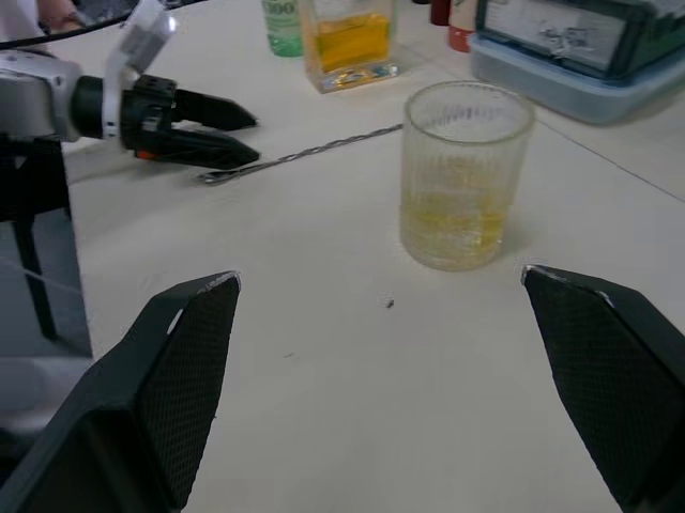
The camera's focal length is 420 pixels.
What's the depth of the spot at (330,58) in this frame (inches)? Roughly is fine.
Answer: about 16 in
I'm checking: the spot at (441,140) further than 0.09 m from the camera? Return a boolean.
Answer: true
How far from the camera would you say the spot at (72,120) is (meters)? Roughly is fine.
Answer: about 0.32 m
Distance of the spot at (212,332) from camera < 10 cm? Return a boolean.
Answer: true
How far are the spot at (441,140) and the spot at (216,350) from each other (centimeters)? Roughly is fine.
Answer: about 16 cm
